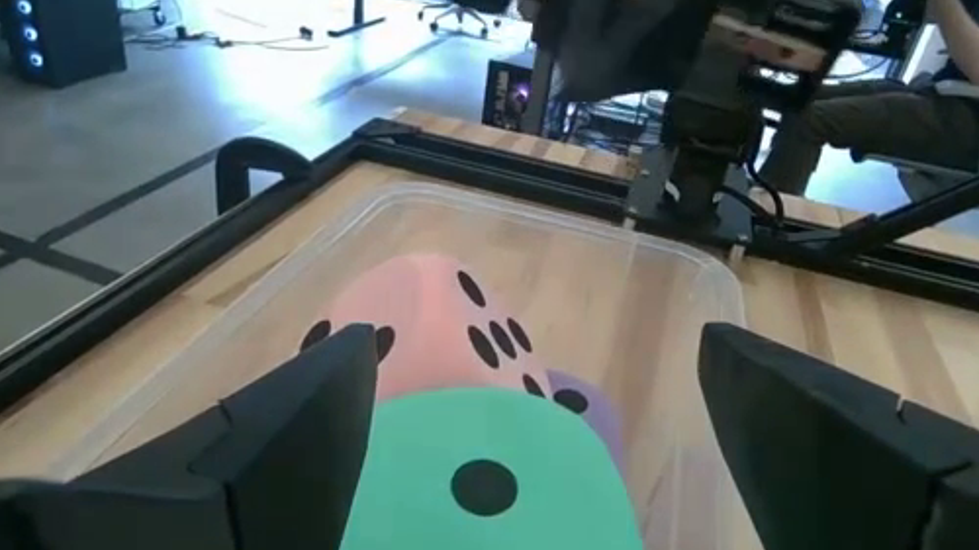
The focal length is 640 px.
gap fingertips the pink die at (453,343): 106 millimetres
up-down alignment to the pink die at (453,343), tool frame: down 49 millimetres
